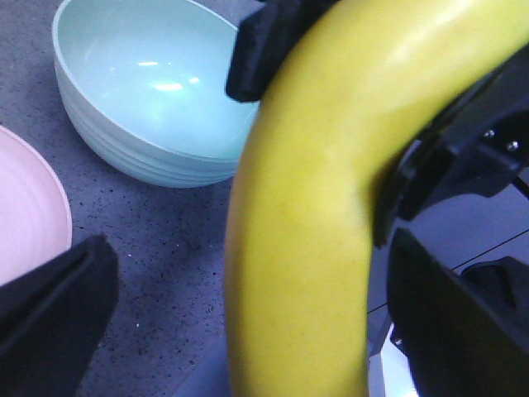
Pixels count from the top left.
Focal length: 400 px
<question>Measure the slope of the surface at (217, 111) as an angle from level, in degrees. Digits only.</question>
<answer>48</answer>
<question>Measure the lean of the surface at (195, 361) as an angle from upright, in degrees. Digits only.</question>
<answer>90</answer>
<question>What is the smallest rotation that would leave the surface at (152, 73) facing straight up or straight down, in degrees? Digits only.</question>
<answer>43</answer>
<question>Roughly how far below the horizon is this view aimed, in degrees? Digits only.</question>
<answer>44</answer>
